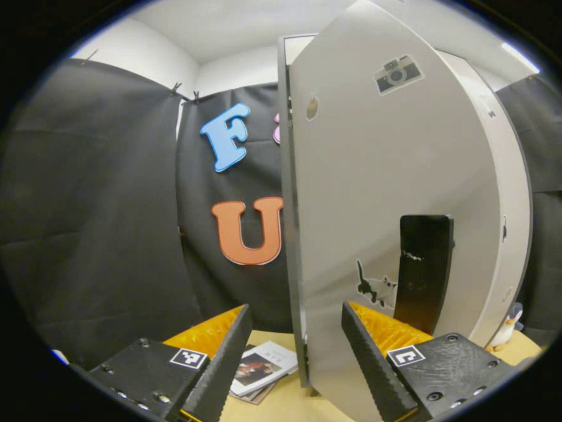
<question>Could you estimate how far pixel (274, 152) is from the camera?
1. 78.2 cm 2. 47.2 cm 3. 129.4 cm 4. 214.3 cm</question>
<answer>1</answer>
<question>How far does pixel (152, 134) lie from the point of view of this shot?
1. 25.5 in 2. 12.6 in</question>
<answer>1</answer>
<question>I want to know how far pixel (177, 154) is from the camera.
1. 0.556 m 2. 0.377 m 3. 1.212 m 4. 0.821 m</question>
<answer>4</answer>
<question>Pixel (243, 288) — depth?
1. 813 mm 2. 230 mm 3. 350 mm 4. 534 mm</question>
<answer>1</answer>
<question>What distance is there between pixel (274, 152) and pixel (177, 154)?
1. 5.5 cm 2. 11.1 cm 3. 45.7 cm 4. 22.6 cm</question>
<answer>3</answer>
